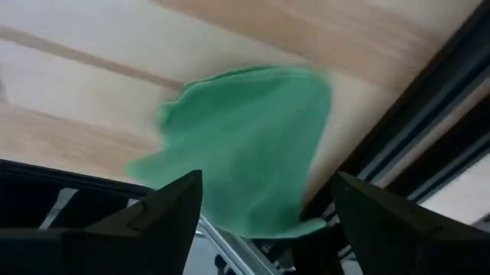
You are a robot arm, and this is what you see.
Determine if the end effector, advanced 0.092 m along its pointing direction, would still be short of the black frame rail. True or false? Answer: false
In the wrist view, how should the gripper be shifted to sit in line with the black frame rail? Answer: 0.098 m right, 0.026 m up
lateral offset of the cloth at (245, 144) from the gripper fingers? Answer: 0.010 m left
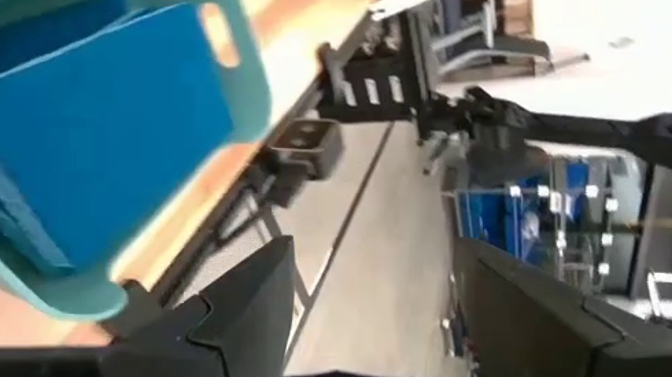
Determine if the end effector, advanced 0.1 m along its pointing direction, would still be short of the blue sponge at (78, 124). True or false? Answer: false
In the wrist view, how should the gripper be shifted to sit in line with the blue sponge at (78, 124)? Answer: 0.103 m left, 0.021 m up
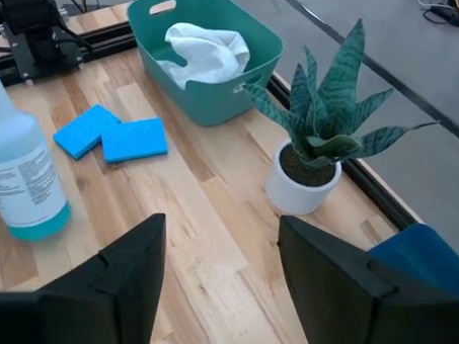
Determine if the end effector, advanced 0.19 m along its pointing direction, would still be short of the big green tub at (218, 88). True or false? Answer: true
